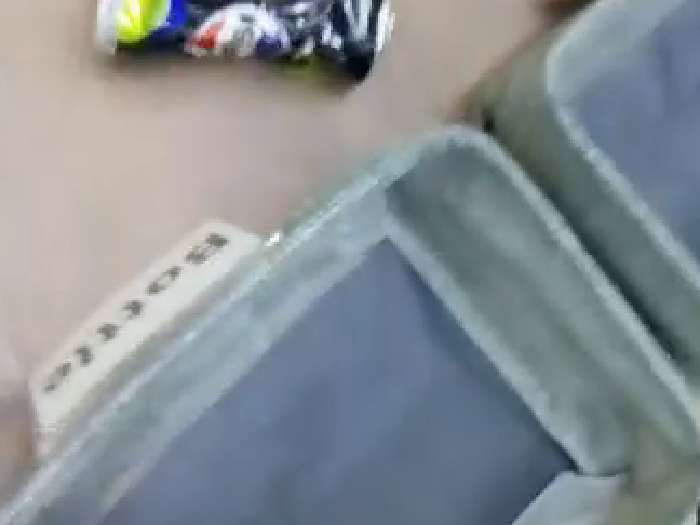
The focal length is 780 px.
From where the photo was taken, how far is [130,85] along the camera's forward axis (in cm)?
36.2

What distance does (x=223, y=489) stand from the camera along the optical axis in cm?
34.6

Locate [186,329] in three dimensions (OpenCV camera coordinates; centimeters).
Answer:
(-5.8, 2.3, 27.5)

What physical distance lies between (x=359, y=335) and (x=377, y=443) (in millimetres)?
53

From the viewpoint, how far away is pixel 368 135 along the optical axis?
394mm

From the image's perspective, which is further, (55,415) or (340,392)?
(340,392)

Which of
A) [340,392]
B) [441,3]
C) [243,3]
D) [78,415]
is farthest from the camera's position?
[441,3]

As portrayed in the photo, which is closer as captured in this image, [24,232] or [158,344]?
[158,344]

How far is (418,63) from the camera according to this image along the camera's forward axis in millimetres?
408

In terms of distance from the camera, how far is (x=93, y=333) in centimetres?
32.4

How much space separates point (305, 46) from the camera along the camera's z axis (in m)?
0.342

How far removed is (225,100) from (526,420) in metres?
0.222

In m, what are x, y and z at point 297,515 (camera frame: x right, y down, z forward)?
(-0.026, 0.118, 0.355)

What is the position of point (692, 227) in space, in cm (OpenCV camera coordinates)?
(20.5, -2.4, 44.1)

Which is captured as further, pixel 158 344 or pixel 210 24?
pixel 210 24

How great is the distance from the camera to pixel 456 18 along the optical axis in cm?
41.9

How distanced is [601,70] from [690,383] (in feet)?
0.617

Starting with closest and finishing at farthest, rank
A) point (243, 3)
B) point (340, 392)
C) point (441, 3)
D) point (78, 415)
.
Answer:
point (78, 415) < point (243, 3) < point (340, 392) < point (441, 3)

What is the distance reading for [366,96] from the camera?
15.62 inches

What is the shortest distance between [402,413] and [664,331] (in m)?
0.139

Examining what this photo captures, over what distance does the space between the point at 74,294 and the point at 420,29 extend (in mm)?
224

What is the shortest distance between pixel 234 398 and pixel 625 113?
10.82 inches

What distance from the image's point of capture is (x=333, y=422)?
0.366 metres
